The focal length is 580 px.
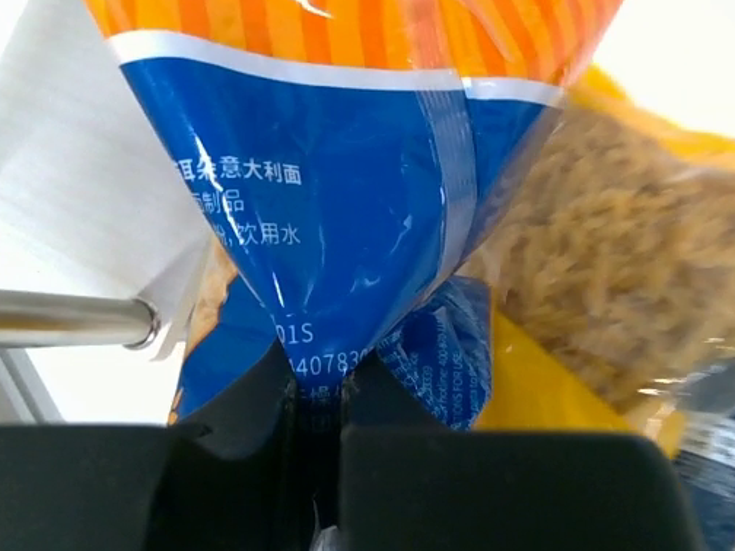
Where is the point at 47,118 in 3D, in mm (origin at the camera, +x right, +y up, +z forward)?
(-202, 99, 350)

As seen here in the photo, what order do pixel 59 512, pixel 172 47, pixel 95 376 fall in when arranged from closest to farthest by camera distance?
pixel 59 512 → pixel 172 47 → pixel 95 376

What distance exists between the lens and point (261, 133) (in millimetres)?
102

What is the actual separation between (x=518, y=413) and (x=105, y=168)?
26.9cm

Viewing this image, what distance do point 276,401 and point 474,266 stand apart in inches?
8.20

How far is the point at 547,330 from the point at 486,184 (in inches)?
5.83

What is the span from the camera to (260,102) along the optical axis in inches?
4.06

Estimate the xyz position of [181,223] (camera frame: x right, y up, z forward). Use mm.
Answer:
(-105, 30, 321)

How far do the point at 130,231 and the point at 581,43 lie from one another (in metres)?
0.273

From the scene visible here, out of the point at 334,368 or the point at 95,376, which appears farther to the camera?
the point at 95,376

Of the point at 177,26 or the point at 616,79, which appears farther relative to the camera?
the point at 616,79

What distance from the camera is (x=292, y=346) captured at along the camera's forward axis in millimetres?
101

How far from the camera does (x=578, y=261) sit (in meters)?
0.259

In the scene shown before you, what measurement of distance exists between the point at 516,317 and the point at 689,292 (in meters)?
0.070

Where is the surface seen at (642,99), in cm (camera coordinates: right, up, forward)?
(16.2, 10.4, 33.7)

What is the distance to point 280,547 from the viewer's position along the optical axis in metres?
0.064

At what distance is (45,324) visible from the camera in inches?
9.64

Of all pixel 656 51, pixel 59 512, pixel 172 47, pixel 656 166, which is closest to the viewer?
pixel 59 512

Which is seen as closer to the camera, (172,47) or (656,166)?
(172,47)

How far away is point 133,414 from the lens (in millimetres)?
392

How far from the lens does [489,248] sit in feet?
0.930

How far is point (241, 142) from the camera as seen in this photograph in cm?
10.0

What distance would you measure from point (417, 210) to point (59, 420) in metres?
0.400
